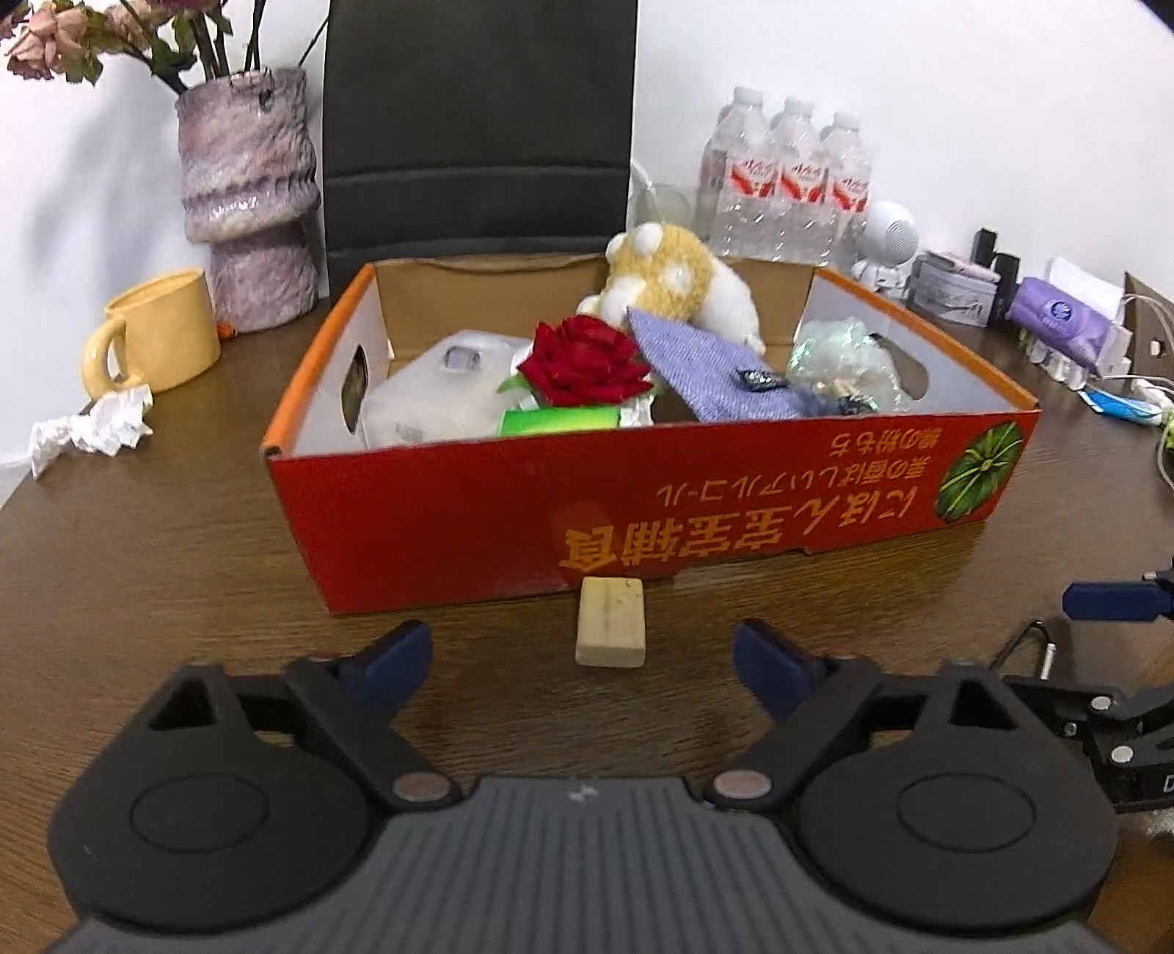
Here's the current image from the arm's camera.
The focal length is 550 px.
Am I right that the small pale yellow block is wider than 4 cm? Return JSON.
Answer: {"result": false}
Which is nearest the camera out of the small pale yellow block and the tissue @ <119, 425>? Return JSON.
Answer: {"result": "small pale yellow block"}
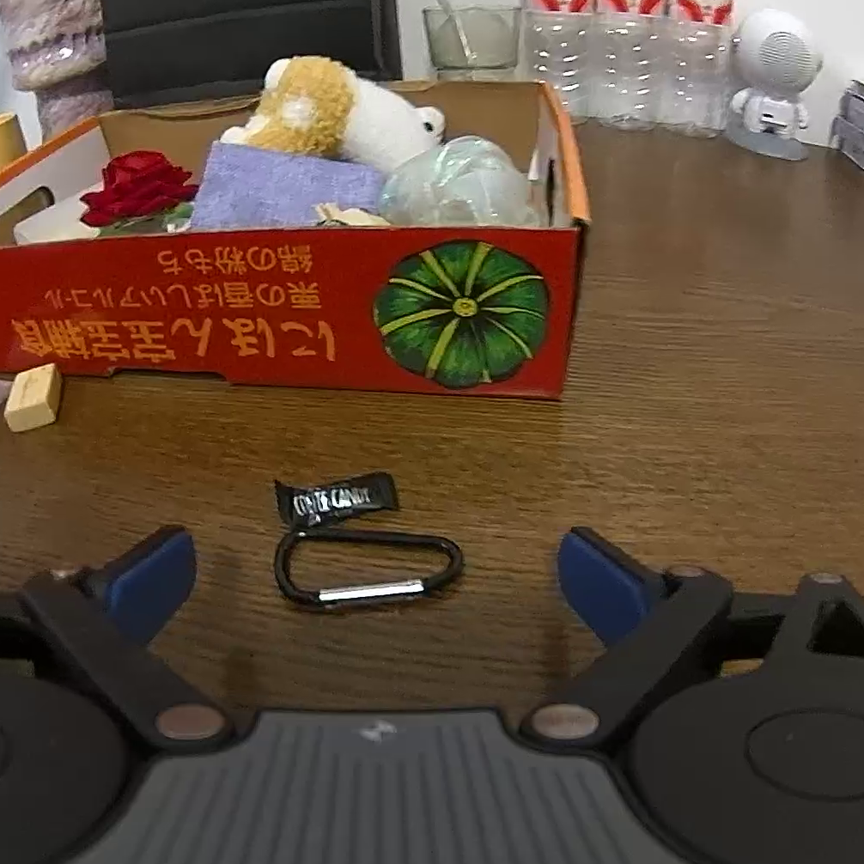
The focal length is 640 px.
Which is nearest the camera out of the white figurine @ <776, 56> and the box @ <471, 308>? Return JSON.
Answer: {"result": "box"}
